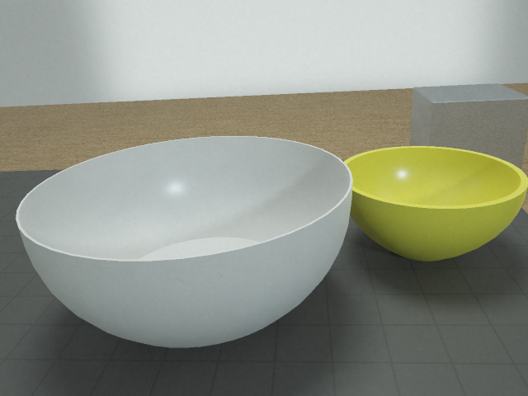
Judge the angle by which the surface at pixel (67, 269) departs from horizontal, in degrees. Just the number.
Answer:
89
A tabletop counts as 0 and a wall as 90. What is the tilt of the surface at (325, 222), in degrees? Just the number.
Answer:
89
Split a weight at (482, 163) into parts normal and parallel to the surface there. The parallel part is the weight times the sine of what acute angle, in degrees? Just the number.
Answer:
85
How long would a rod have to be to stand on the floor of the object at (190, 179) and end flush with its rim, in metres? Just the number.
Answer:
0.069
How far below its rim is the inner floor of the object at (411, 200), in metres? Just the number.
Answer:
0.048
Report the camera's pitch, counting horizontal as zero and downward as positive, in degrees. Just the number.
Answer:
23
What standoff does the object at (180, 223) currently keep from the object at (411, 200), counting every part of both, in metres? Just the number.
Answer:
0.009
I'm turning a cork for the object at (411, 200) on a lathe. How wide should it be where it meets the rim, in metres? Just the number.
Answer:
0.113
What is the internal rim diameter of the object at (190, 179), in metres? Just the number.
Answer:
0.181
